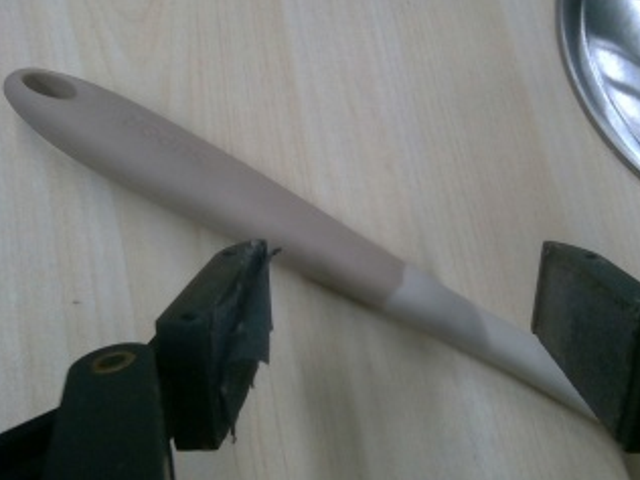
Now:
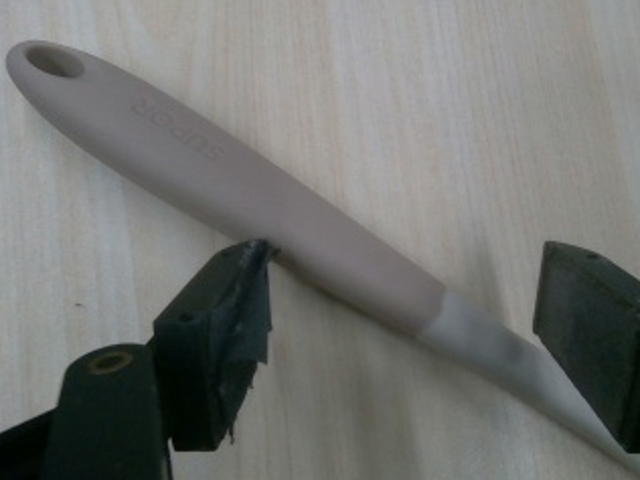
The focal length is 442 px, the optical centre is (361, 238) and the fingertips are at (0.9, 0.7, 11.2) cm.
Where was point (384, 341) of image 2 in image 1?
[353, 314]
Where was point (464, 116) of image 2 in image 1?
[411, 121]
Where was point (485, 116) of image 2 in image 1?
[428, 121]
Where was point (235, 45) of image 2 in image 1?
[209, 68]
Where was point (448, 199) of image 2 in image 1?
[402, 191]
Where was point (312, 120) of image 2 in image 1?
[280, 130]
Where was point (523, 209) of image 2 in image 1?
[467, 197]
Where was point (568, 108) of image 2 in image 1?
[497, 111]
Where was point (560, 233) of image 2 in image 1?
[499, 216]
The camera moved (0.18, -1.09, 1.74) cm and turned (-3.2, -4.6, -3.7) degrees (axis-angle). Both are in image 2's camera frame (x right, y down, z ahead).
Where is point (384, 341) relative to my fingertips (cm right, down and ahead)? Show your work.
Match in image 1: (353, 314)
Lens distortion: small
Corrected for the turn = (353, 314) rotated by (3.2, 4.6, 3.7) degrees = (384, 289)
Shift in y = 289 - 341 = -52 px
Pixels from centre = 289 - 238 = 51 px
Depth = (focal length * move down - pixels from centre * move ahead) / shift = (442 * (-1.09) - 51 * 1.74) / (-52) = (-481.78 - 88.74) / (-52) = -570.52 / (-52) = 11.0 cm
Right of the camera = (x - centre x) * depth / focal length = (384 - 361) * 11.0 / 442 = 0.6 cm
Down from the camera = (y - centre y) * depth / focal length = (341 - 238) * 11.0 / 442 = 2.6 cm
Offset = (right, down, depth) - fingertips = (0.6, 2.6, 11.0) - (0.9, 0.7, 11.2) = (-0.3, 1.9, -0.2) cm
Between the fingers? maybe
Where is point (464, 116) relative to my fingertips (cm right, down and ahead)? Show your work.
Match in image 1: (411, 121)
Lens distortion: small
Corrected for the turn = (411, 121) rotated by (3.2, 4.6, 3.7) degrees = (457, 97)
Shift in y = 97 - 116 = -19 px
Pixels from centre = 97 - 238 = -141 px
Depth = (focal length * move down - pixels from centre * move ahead) / shift = (442 * (-1.09) - (-141) * 1.74) / (-19) = (-481.78 - (-245.34)) / (-19) = -236.44 / (-19) = 12.4 cm
Right of the camera = (x - centre x) * depth / focal length = (464 - 361) * 12.4 / 442 = 2.9 cm
Down from the camera = (y - centre y) * depth / focal length = (116 - 238) * 12.4 / 442 = -3.4 cm
Offset = (right, down, depth) - fingertips = (2.9, -3.4, 12.4) - (0.9, 0.7, 11.2) = (2.0, -4.1, 1.2) cm
Between the fingers? no
